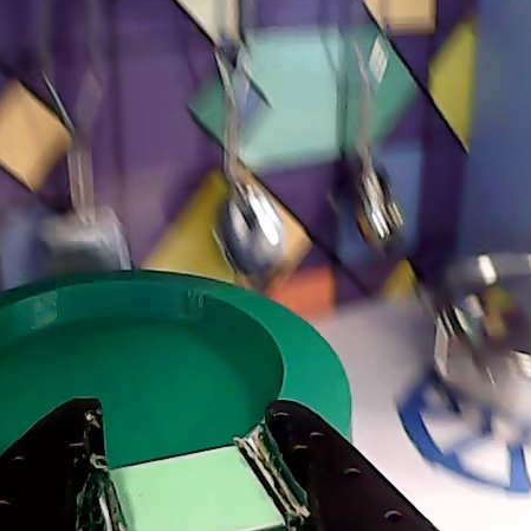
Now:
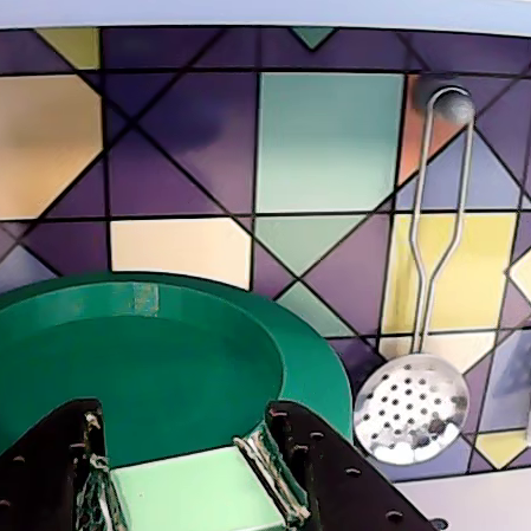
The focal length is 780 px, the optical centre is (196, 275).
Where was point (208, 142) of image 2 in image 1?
out of view
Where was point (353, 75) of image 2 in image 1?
out of view
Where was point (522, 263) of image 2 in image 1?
out of view
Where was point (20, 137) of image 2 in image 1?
out of view
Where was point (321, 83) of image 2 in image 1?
out of view
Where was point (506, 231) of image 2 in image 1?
out of view
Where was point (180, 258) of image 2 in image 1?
out of view
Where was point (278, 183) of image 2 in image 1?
out of view
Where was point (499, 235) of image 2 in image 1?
out of view
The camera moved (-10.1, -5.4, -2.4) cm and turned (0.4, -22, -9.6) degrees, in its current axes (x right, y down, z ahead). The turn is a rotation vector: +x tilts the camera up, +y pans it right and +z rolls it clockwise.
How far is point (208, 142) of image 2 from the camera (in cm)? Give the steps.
In image 1: out of view, so can't triangulate
Depth by eye ≈ 30.7 cm
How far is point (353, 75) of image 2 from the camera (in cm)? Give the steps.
In image 1: out of view, so can't triangulate
Depth by eye ≈ 30.4 cm
